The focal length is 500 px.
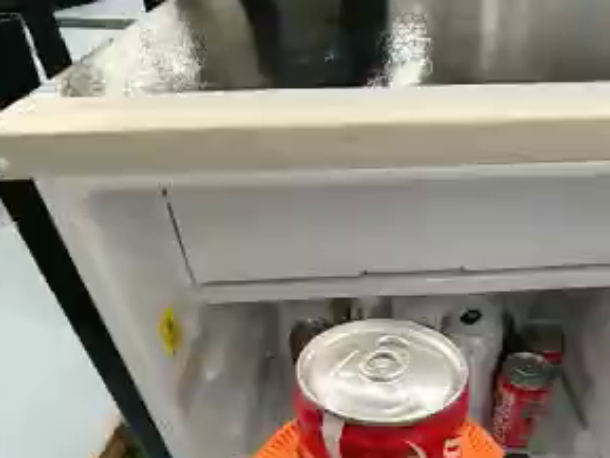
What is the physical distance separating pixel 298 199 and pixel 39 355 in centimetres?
127.0

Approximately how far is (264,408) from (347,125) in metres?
0.402

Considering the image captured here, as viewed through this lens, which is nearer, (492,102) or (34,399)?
(492,102)

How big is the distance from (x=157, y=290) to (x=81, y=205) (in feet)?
0.304

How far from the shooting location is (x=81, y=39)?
14.379 feet

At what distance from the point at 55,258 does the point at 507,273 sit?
0.979 feet

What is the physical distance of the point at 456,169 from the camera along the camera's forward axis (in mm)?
246

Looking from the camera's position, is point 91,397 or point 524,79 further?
point 91,397

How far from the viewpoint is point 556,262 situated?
36.7 centimetres

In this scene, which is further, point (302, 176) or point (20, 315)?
point (20, 315)

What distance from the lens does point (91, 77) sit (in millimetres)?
335

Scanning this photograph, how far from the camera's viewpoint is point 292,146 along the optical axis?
0.249 meters

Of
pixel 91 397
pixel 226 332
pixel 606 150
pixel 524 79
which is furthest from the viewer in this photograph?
pixel 91 397

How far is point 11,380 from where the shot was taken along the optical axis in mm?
1293

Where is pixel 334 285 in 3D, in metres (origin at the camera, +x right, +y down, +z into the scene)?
(0.023, 0.044, 0.393)

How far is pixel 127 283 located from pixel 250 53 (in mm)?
163

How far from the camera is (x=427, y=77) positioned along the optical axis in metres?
0.295

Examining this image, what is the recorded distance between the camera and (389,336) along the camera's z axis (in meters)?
0.167

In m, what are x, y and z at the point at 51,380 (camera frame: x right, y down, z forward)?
(-0.613, 0.374, 1.276)

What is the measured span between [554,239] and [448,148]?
16.6 cm

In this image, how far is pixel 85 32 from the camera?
4.571 metres

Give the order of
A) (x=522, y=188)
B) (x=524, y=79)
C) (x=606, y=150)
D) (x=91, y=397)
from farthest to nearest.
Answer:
(x=91, y=397), (x=522, y=188), (x=524, y=79), (x=606, y=150)

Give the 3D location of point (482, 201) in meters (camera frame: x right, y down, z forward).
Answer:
(0.120, -0.019, 0.342)
